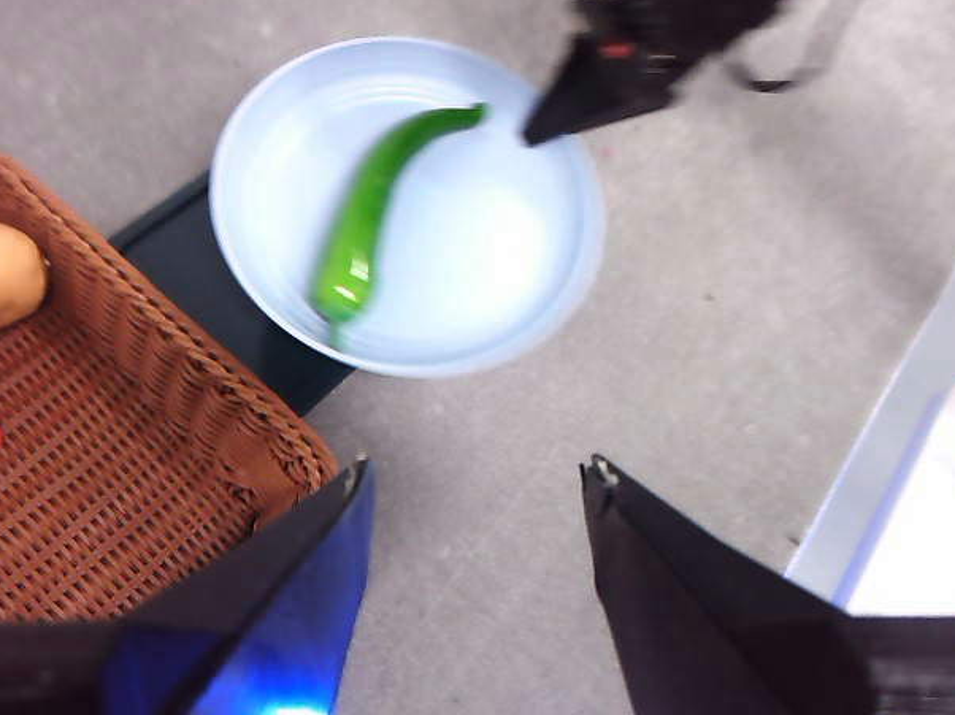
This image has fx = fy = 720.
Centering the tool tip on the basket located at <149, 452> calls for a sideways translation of 17 centimeters to the left.
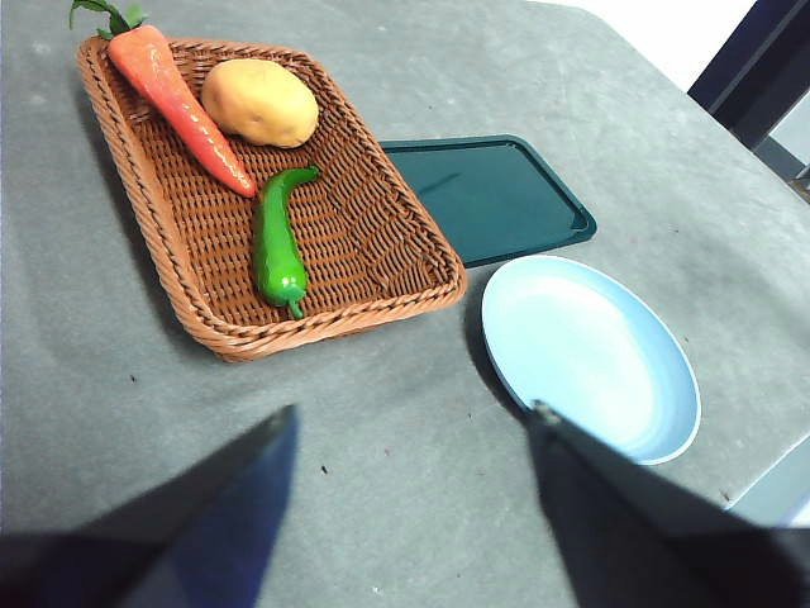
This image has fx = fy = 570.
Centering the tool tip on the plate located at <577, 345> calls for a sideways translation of 14 centimeters to the right.
